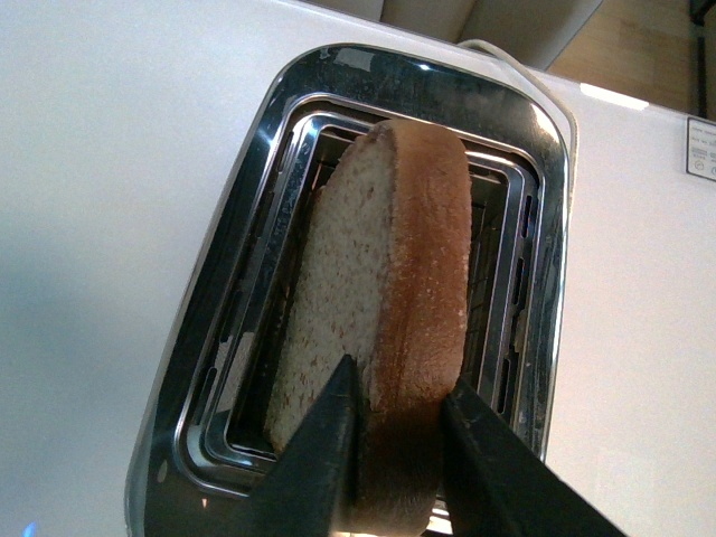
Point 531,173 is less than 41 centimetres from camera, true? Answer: yes
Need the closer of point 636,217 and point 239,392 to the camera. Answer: point 239,392
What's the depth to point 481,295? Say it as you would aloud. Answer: twenty centimetres
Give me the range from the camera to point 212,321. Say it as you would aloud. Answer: seventeen centimetres
